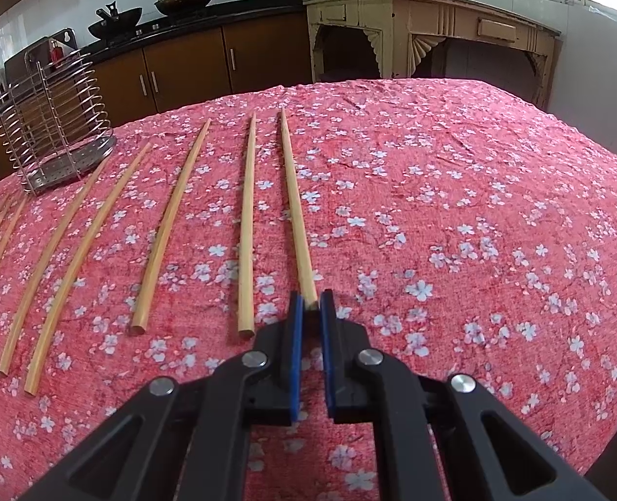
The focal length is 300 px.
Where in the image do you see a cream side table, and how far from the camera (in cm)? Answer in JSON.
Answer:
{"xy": [434, 31], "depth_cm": 56.5}

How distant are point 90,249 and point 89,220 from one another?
42 millimetres

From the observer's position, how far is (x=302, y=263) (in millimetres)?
148

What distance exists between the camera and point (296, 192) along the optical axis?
0.191 meters

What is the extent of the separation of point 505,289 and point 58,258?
285mm

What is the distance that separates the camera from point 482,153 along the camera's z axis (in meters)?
0.230

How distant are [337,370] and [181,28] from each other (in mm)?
1441

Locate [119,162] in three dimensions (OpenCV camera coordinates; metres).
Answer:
(-0.199, -0.089, 0.260)

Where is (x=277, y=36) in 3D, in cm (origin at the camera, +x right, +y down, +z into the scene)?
(-14.8, -97.5, 111.5)

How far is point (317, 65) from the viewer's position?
3.910 feet

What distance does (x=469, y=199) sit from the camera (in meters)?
0.181

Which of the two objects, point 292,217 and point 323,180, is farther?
point 323,180

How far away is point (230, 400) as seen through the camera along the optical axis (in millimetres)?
65

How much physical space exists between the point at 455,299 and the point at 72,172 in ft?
1.169

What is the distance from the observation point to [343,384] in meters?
0.075

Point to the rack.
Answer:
(52, 118)

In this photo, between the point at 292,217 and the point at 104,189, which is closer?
the point at 292,217

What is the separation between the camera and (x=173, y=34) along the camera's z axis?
0.959 m

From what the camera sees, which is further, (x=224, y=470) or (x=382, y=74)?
(x=382, y=74)
